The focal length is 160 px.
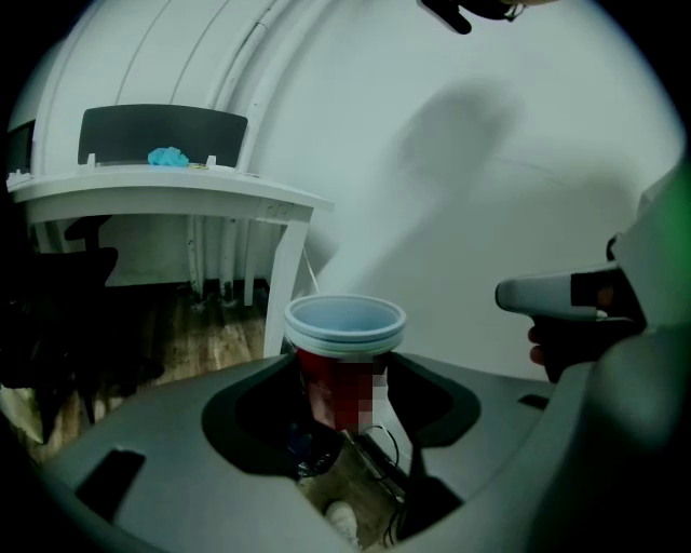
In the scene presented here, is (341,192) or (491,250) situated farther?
(341,192)

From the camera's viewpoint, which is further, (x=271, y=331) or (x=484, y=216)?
(x=271, y=331)

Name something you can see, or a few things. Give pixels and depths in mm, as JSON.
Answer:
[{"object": "paper cup", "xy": [343, 362], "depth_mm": 69}]

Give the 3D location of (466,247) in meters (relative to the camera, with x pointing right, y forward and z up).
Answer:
(0.235, 0.272, 0.055)

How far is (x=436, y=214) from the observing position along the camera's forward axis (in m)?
0.309

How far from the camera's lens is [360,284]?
1.585ft

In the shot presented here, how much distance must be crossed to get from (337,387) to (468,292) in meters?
0.319

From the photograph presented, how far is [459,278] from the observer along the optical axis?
0.288 meters

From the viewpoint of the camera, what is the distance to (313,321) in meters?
0.103

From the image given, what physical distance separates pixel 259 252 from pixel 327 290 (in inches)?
26.56

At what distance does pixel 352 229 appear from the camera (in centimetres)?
49.3

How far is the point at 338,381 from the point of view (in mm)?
72

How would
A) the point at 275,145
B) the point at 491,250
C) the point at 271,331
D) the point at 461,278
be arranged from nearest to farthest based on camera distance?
1. the point at 491,250
2. the point at 461,278
3. the point at 271,331
4. the point at 275,145

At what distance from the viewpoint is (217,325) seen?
0.743 metres

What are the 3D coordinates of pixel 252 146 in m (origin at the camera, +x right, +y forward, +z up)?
(-0.435, 0.575, 0.605)

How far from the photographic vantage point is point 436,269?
0.323m

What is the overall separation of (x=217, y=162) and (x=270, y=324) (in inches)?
28.35

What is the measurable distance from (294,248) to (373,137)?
1.341ft
